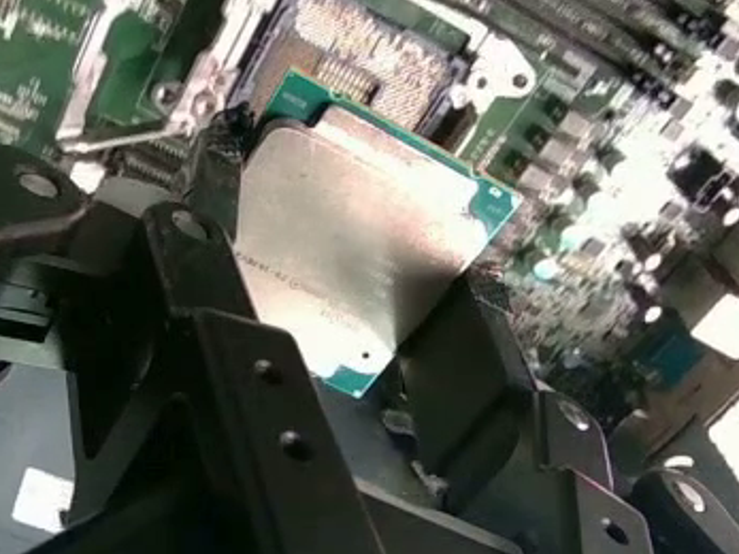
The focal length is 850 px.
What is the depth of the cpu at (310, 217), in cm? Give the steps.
Real size ≈ 4.3 cm
Edge pixels: (240, 171), (436, 299)
Apparent size = √((436 − 240)² + (299 − 171)²) = 234 px
Depth = focal length × real size ÷ apparent size = 850 × 4.3 ÷ 234 = 15.6 cm
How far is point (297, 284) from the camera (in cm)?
15.0
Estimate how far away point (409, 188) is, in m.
0.145
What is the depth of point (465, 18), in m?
0.248
